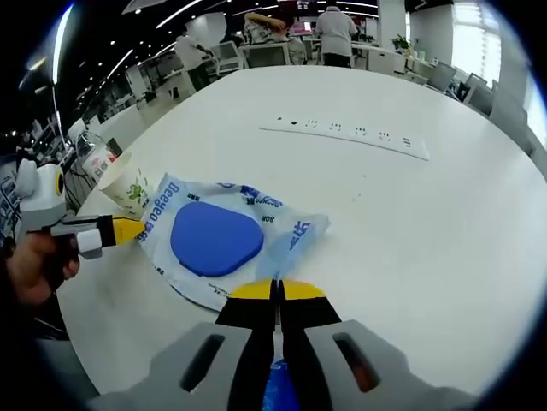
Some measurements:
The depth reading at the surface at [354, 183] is 19.3 cm.
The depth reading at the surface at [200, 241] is 16.2 cm.
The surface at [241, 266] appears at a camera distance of 14.8 cm.
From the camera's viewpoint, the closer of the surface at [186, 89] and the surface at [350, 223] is the surface at [350, 223].
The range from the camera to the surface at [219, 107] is 41.0 cm.
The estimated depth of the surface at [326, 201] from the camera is 18.4 cm.
